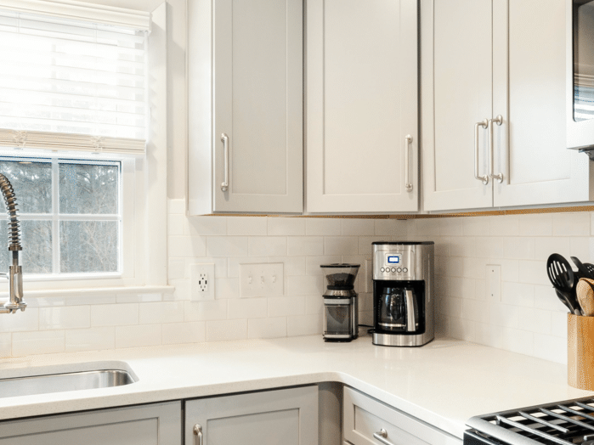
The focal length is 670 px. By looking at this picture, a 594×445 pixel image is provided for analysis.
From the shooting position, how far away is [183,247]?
2505 mm

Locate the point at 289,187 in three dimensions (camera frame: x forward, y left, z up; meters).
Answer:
(2.31, 0.02, 0.12)

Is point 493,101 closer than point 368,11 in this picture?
Yes

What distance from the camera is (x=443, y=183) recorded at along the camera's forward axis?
203cm

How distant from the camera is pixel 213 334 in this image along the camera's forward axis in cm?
252

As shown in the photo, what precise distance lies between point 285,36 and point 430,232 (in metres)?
0.95

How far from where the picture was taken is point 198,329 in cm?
250

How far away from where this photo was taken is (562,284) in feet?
5.27

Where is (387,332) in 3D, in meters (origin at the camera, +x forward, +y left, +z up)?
(2.32, -0.32, -0.39)

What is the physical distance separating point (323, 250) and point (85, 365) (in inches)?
37.7

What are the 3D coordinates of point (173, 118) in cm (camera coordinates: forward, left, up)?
(251, 43, 38)

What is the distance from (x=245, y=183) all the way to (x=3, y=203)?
2.63ft

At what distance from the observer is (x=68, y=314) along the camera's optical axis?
2.35m

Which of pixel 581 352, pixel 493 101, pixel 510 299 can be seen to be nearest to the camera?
pixel 581 352

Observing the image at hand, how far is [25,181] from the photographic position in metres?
2.40

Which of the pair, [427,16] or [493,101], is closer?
[493,101]

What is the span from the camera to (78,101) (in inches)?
95.6

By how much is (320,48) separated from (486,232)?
0.85m

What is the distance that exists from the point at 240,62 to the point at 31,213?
0.88 meters

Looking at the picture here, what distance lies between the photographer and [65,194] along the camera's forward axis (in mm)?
2452

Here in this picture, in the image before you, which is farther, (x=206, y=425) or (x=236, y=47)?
(x=236, y=47)

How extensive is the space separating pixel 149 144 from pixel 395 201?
922 millimetres

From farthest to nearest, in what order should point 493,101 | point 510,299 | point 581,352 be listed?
point 510,299 → point 493,101 → point 581,352
